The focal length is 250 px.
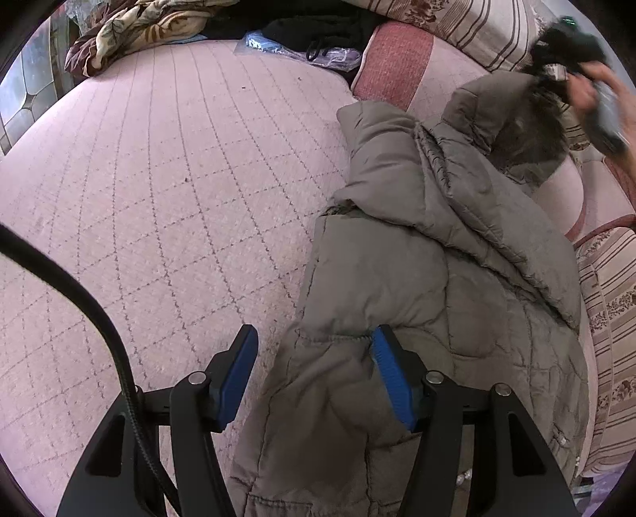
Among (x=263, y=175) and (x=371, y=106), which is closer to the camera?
(x=263, y=175)

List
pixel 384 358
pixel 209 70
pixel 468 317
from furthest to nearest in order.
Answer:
pixel 209 70 → pixel 468 317 → pixel 384 358

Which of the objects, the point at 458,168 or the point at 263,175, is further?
the point at 263,175

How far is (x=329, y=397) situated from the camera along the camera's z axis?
0.331 ft

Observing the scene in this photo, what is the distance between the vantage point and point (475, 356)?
139 mm

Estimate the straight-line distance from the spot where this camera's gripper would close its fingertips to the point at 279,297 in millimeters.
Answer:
36

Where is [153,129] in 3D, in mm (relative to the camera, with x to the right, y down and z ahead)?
(-171, -143, 183)

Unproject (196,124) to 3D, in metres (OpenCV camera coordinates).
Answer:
(-0.126, -0.149, 0.202)

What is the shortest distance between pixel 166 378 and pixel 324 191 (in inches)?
7.42

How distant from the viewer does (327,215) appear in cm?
16.9

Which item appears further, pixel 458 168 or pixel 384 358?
pixel 458 168

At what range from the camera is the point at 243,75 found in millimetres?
266

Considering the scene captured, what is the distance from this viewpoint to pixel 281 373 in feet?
0.354

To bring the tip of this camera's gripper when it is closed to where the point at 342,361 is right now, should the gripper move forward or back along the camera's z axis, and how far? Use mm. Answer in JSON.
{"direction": "back", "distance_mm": 22}

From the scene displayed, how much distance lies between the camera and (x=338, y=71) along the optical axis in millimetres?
377

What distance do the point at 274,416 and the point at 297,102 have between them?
0.337 m

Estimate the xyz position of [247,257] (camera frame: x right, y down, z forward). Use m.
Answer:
(-0.046, -0.006, 0.158)

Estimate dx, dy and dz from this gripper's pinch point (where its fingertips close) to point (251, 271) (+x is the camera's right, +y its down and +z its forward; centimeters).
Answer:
(-4.2, -3.2, 2.4)

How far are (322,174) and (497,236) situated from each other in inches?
6.62

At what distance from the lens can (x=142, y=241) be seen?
13.6 centimetres

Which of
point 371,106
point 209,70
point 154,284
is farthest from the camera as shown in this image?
point 209,70

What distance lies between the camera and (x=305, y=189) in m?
0.203

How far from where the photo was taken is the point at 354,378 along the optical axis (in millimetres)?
106

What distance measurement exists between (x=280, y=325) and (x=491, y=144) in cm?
44.8

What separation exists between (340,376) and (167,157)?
21.8 cm

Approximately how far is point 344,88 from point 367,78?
0.208ft

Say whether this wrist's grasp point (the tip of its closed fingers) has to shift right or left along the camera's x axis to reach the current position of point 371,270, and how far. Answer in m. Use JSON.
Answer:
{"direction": "right", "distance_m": 0.031}
